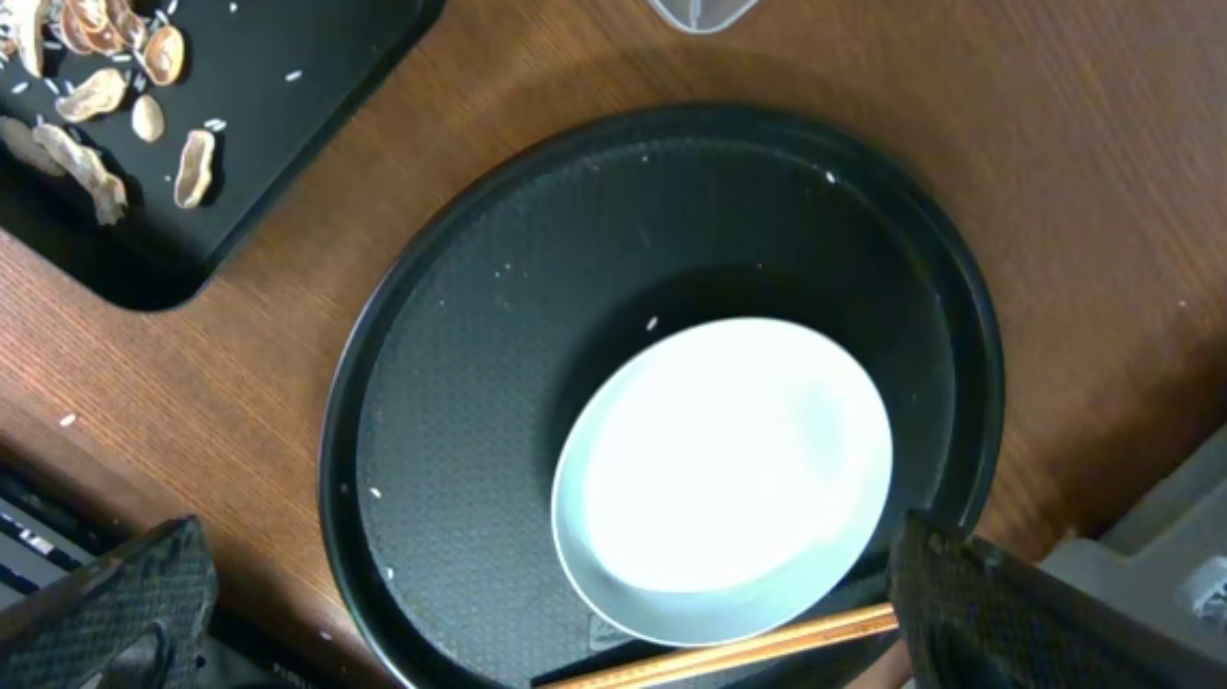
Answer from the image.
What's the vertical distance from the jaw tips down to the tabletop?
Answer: Around 24.4 centimetres
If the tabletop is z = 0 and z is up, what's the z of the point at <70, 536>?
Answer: Around 1.5 centimetres
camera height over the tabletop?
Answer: Around 32.7 centimetres
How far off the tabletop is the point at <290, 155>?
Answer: Around 0.0 centimetres
